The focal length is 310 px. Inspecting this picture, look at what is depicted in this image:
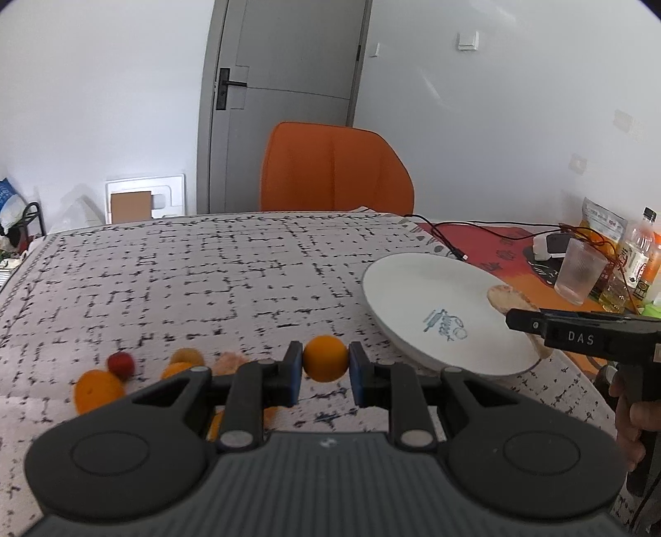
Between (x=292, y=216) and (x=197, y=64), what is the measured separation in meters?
1.317

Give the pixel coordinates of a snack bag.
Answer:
(604, 222)

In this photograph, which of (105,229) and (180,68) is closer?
(105,229)

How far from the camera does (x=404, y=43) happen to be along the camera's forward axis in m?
1.139

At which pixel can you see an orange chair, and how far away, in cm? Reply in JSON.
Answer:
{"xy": [335, 169], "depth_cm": 83.5}

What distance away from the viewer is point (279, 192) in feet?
2.276

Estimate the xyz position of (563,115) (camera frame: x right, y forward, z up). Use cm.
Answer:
(67.6, 59.5, 46.2)

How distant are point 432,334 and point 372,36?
177.6cm

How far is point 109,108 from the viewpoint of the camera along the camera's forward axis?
1101mm

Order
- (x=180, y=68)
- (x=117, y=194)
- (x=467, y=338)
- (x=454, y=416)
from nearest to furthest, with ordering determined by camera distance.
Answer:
1. (x=454, y=416)
2. (x=467, y=338)
3. (x=180, y=68)
4. (x=117, y=194)

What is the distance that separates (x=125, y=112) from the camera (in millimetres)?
1155

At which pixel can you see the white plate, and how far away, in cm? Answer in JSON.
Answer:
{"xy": [413, 289], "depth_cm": 34.8}

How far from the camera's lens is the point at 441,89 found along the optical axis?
101.7cm

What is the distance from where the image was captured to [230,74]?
1281 millimetres

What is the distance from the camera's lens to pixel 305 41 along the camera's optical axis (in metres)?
1.317

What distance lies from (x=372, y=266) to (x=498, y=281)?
168 mm

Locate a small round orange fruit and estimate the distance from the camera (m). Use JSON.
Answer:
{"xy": [325, 357], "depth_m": 0.138}

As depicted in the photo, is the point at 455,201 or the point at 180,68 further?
the point at 180,68

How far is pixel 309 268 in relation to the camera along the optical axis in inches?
14.78

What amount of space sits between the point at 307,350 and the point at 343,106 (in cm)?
179.8

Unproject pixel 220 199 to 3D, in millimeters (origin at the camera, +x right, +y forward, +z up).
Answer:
(-603, 1614, 429)
